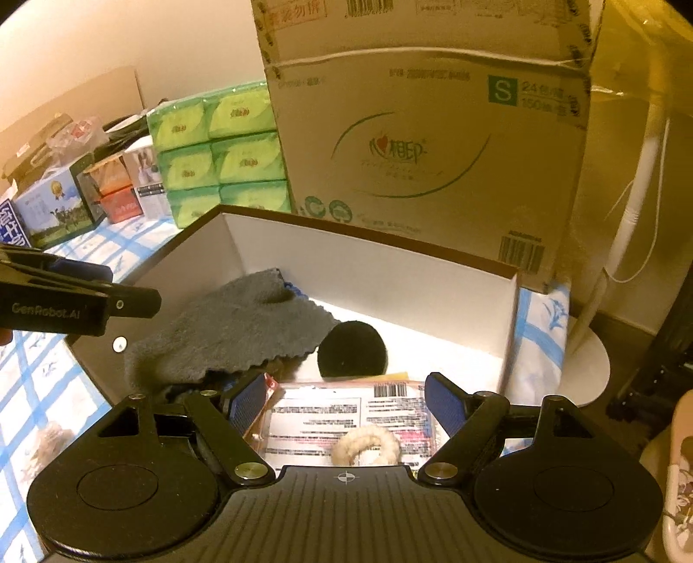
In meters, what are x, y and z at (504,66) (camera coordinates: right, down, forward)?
(0.146, -0.213, 0.212)

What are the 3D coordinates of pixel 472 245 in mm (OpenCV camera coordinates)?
(157, -66, 376)

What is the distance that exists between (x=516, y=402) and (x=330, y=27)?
17.39 inches

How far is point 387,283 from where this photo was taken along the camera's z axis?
0.318 metres

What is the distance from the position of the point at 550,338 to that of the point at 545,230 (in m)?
0.124

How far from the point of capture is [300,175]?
46.2cm

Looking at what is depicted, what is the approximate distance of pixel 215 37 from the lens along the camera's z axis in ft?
2.870

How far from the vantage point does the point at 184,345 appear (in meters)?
0.281

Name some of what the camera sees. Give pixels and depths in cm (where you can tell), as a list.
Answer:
- cream fluffy ring (368, 444)
- grey towel (230, 334): 31.2 cm
- printed packet (338, 416): 24.7 cm
- white fan stand (624, 243)

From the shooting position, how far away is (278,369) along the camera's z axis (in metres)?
0.295

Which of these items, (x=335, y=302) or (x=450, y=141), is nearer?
(x=450, y=141)

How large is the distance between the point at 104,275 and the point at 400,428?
0.844 feet

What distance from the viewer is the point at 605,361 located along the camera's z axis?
2.358ft

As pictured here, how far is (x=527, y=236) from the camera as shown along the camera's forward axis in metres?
0.324

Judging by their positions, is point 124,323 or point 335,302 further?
point 335,302

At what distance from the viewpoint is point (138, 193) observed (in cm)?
59.2

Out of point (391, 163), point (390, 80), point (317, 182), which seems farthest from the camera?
point (317, 182)

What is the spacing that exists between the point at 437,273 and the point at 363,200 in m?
0.193
